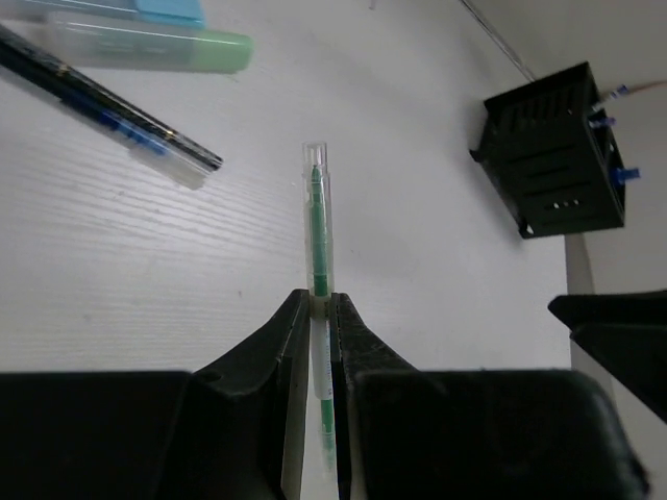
Straight-line distance, the green pen at pixel (318, 218) to pixel (353, 133): 248 millimetres.
In this photo, of the green pen at pixel (318, 218) and pixel (323, 72), the more distant one is pixel (323, 72).
The depth of pixel (569, 151) is 462 millimetres.
